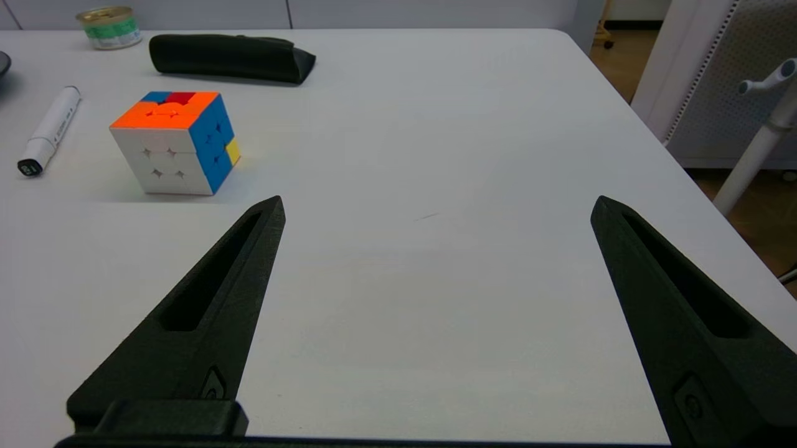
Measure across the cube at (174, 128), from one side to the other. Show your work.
Actual size ~ 8.3 cm
Opposite edges: (174, 92), (174, 194)
Size in pixels = 194 - 92 = 102 px
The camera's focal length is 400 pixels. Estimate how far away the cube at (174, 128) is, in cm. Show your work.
Distance = focal length * actual size / size in pixels = 400 * 8.3 / 102 = 32.5 cm
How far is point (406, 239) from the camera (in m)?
0.31
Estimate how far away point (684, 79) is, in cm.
115.2
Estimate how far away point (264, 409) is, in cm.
23.2
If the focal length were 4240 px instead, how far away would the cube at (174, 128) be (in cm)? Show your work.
Distance = focal length * actual size / size in pixels = 4240 * 8.3 / 102 = 345.0 cm
